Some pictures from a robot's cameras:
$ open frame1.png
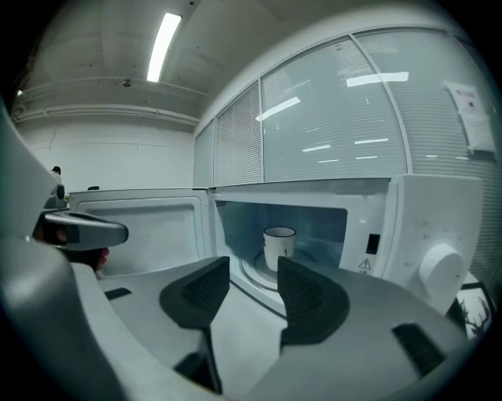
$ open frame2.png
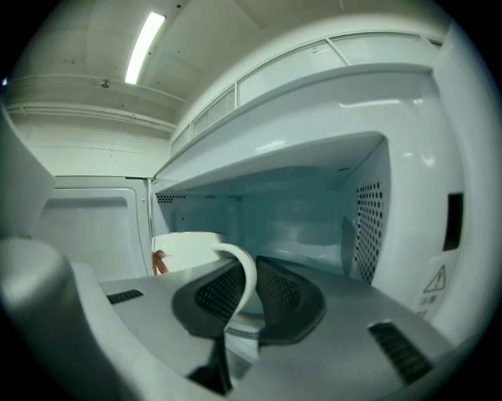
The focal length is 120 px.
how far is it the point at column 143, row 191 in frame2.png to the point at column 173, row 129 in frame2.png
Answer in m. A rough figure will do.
3.0 m

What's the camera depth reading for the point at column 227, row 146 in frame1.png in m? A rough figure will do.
1.5 m

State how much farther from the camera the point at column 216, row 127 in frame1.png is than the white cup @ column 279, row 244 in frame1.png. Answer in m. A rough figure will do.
1.5 m

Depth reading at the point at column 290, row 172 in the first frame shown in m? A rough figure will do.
0.9 m

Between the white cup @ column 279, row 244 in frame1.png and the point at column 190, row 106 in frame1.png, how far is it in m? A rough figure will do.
3.5 m

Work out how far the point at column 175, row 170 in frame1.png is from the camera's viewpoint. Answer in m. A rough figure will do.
2.5 m

